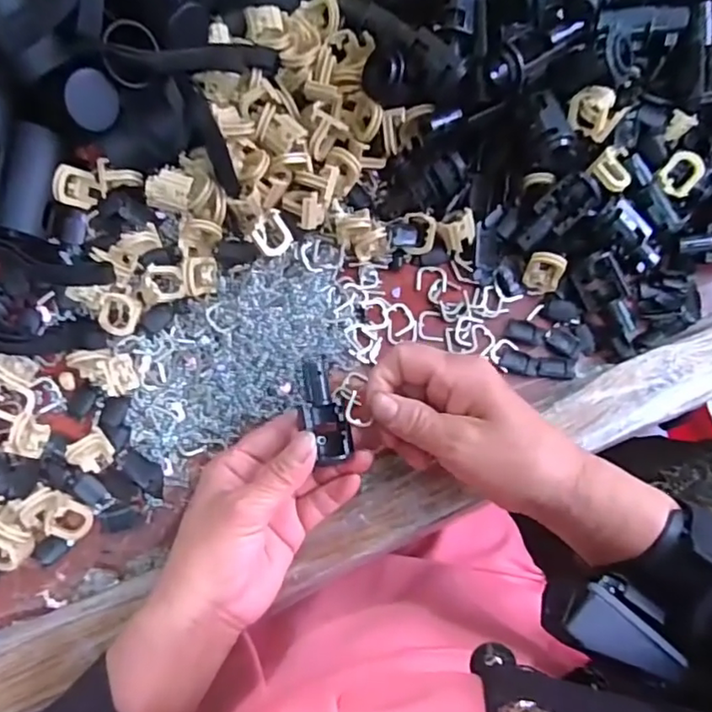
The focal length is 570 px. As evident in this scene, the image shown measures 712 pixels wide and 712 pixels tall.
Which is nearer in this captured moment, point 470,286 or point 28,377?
point 28,377

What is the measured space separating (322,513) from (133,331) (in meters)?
0.156

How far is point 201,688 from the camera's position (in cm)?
26.3

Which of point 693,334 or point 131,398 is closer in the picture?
point 131,398

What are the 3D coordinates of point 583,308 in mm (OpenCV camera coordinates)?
(144, -28, 377)

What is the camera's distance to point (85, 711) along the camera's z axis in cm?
23.6

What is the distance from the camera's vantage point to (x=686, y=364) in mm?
370

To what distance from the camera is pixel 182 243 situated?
0.342 meters

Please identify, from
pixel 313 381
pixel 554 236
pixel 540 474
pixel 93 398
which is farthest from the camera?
pixel 554 236

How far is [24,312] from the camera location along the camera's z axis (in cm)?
33.5

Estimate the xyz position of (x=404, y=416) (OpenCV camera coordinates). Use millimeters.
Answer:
(23, 31, 283)

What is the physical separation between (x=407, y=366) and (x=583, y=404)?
0.135 metres

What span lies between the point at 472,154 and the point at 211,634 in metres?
0.313

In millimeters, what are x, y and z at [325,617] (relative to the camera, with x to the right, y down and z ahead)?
(-19, 164, 341)

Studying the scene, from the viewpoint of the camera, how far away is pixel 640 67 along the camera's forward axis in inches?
14.42

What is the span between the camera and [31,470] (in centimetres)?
31.4

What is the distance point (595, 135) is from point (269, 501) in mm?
284

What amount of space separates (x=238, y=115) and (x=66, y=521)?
25.9cm

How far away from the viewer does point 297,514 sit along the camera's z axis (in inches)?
11.93

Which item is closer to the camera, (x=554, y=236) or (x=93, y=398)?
(x=93, y=398)

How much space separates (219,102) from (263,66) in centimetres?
3.3

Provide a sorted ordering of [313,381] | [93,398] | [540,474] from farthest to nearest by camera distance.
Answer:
[93,398], [313,381], [540,474]

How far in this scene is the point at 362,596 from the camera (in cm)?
35.5
